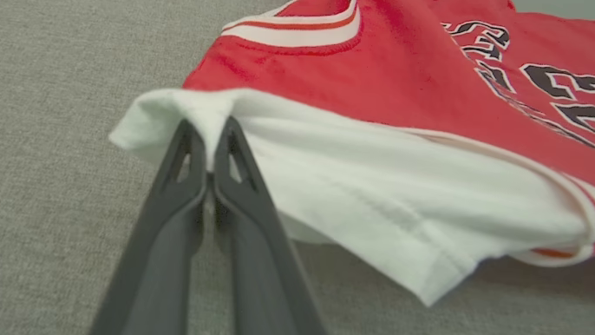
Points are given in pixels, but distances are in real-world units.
The distance separating the spot at pixel [20, 59] and the spot at pixel [428, 94] is roughly 8.5 inches.
The distance separating the spot at pixel [505, 269] and the spot at pixel [460, 68] is roughly 4.1 inches.
In the depth comparison of the spot at pixel [459, 303] and the spot at pixel [428, 94], the closer one is the spot at pixel [459, 303].
Relative to the camera, the spot at pixel [460, 68] is deeper than the spot at pixel [505, 269] by 1.9 inches.
Ranking the spot at pixel [240, 15] and the spot at pixel [20, 59] by depth, the farther comes out as the spot at pixel [240, 15].
